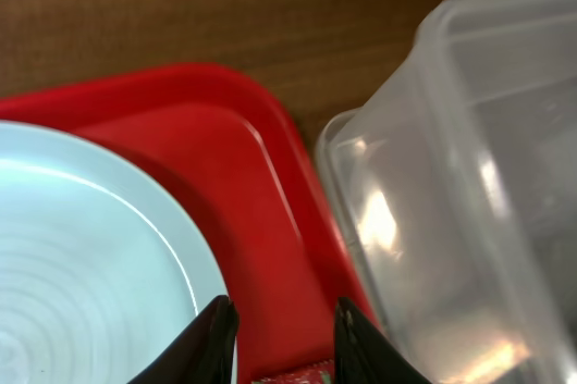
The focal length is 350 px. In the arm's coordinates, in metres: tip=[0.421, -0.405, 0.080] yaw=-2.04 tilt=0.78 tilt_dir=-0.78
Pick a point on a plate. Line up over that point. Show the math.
Plate: at (78, 271)
Going straight down, the gripper lands at: (235, 303)
Offset right in the picture: about -0.066 m
Offset up in the picture: about 0.013 m
Picture right, in the arm's axes = (cos(yaw), sin(yaw)) = (cos(-2.04), sin(-2.04)) = (-0.452, -0.892)
Picture up, in the arm's axes = (-sin(yaw), cos(yaw)) = (0.892, -0.452)
Move = offset right * picture right + offset up * picture up = -0.066 * (-0.452, -0.892) + 0.013 * (0.892, -0.452) = (0.041, 0.053) m
Target = tip + move = (0.421, -0.405) + (0.041, 0.053) = (0.462, -0.352) m
Distance to move = sqrt(0.041^2 + 0.053^2) = 0.067 m
Lined up before moving (within 0.02 m)? 0.067 >= 0.02, so no
